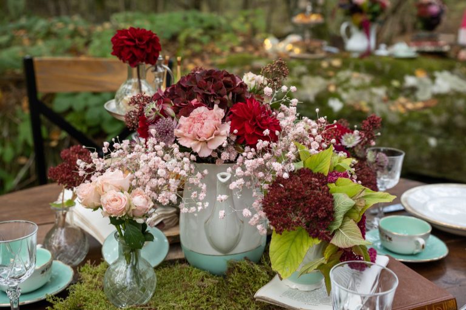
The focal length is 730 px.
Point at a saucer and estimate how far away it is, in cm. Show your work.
Position in the image: (423, 257)
Edges: (367, 240), (447, 253)
Size in the image = √((447 - 367)² + (253 - 240)²) = 81 px
Physical size ≈ 15.3 cm
Distance = focal length · physical size / size in the image = 730 · 15.3 / 81 = 137.9 cm
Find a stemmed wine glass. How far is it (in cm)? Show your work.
Position in the image: (384, 172)
Edges: (377, 227), (388, 148)
Size in the image = √((388 - 377)² + (227 - 148)²) = 80 px
Physical size ≈ 16.4 cm
Distance = focal length · physical size / size in the image = 730 · 16.4 / 80 = 149.6 cm
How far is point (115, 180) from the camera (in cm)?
109.3
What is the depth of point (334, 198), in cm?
109.7
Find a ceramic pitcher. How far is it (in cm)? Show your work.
Position in the image: (216, 230)
Edges: (217, 164), (221, 273)
Size in the image = √((221 - 217)² + (273 - 164)²) = 109 px
Physical size ≈ 18.2 cm
Distance = focal length · physical size / size in the image = 730 · 18.2 / 109 = 121.9 cm
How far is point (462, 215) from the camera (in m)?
1.51
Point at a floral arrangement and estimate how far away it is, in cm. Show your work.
Position in the image: (319, 215)
Edges: (301, 274), (332, 147)
Size in the image = √((332 - 301)² + (274 - 147)²) = 131 px
Physical size ≈ 19.8 cm
Distance = focal length · physical size / size in the image = 730 · 19.8 / 131 = 110.3 cm
